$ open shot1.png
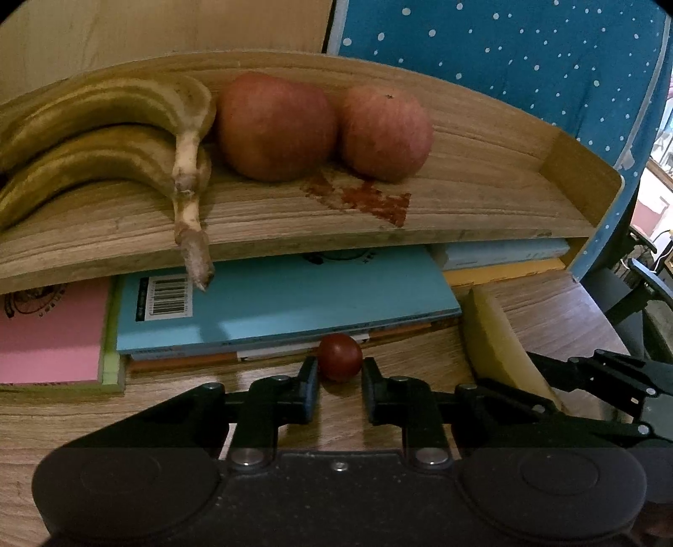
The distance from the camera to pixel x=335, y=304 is 18 cm.
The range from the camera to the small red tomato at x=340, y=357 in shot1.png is 15 cm.
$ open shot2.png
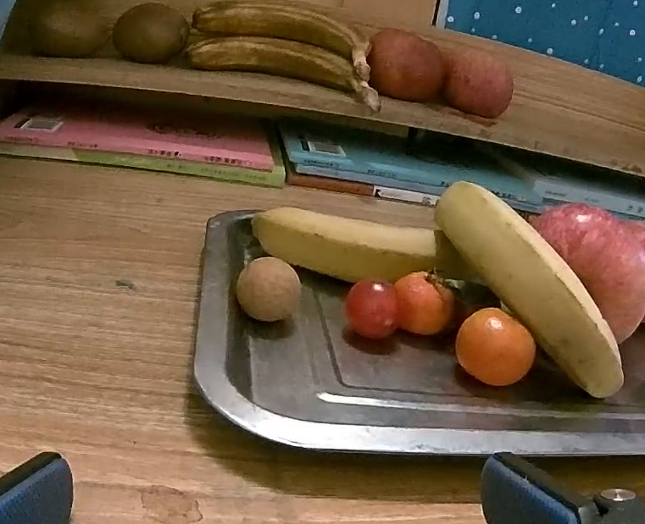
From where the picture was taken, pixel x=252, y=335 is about 25 cm away.
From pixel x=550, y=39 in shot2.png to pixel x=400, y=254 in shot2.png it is 44 cm.
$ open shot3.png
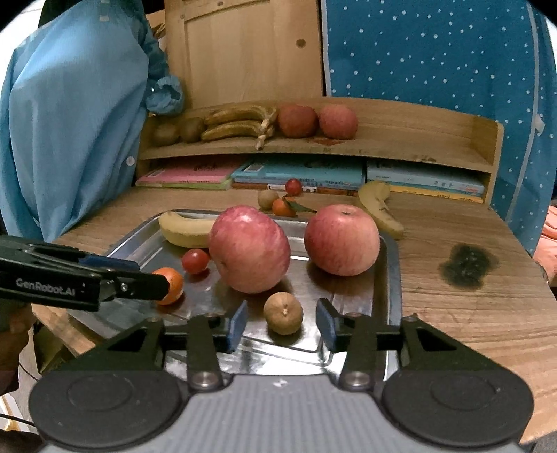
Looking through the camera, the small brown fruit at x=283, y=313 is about 17 cm away.
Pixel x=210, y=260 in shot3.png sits 25 cm from the camera.
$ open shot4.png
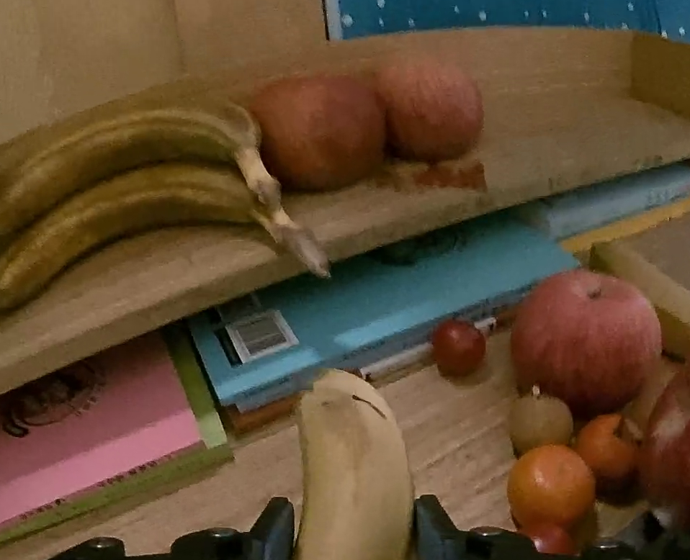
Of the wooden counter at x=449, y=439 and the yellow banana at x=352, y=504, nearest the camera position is the yellow banana.
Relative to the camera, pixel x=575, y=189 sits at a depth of 34 cm.
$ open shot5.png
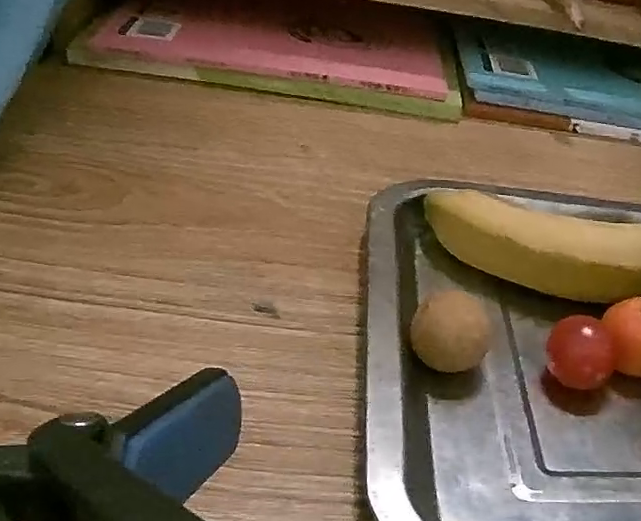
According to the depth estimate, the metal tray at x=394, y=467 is 19 cm from the camera.
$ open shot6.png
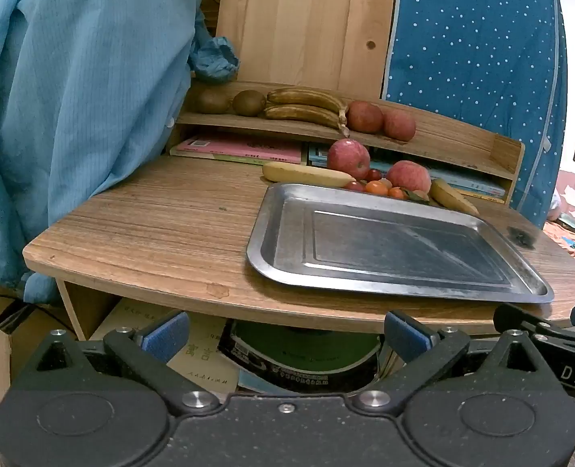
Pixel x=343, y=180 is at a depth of 38 cm.
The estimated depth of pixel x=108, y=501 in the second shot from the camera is 15 cm.
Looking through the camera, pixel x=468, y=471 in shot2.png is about 19 cm away.
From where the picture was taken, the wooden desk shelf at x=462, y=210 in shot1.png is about 20 cm away.
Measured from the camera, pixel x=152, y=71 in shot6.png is 33 cm away.
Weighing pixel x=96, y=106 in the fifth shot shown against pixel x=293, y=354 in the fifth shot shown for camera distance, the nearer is pixel x=293, y=354 in the fifth shot shown.
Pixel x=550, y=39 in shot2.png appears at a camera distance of 61 cm.
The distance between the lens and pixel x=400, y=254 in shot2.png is 30 cm.
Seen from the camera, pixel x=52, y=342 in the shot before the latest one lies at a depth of 23 cm.
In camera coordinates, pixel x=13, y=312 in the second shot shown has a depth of 23 cm.
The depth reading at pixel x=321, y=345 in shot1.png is 16 cm.
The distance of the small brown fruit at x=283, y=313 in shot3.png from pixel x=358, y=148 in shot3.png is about 29 cm.
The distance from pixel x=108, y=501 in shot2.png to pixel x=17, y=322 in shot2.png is 10 cm.
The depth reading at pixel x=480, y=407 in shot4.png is 23 cm.
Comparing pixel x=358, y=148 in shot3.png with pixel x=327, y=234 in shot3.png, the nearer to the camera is pixel x=327, y=234 in shot3.png.
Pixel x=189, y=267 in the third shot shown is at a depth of 23 cm.
